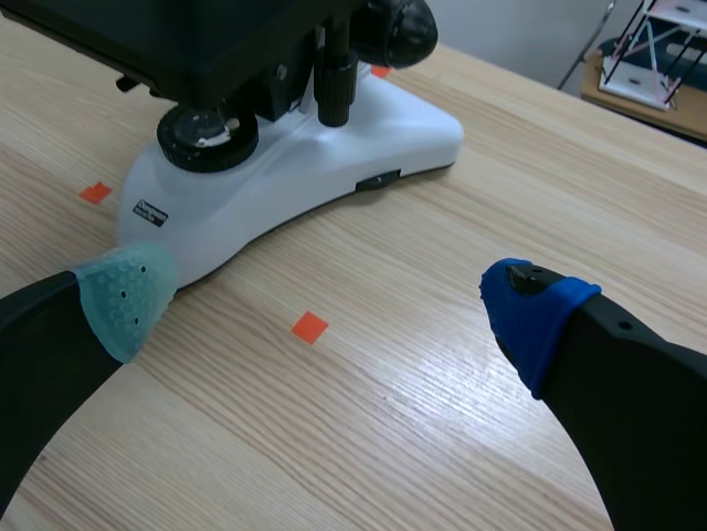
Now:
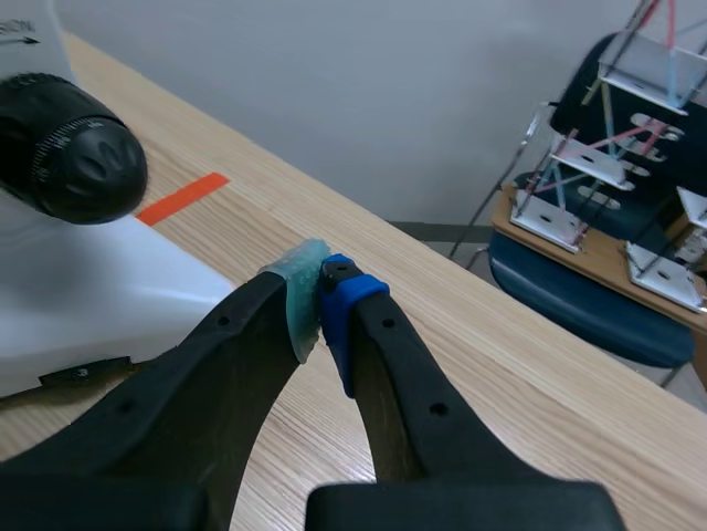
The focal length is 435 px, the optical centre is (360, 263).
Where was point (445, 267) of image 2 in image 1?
[582, 106]
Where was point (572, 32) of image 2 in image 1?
out of view
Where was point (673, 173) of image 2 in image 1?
out of view
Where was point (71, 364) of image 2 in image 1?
[374, 173]
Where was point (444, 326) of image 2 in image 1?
[592, 146]
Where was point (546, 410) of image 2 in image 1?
[680, 195]
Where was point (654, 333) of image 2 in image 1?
out of view
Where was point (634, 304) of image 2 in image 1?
out of view
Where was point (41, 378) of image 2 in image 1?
[357, 184]
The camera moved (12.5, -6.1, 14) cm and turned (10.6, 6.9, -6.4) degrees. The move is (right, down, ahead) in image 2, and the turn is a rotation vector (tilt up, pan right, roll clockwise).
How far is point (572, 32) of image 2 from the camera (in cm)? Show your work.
Match in image 1: out of view, so can't triangulate
Depth ≈ 102.9 cm
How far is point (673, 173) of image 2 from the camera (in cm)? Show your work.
Match in image 1: out of view, so can't triangulate
Depth ≈ 102.8 cm
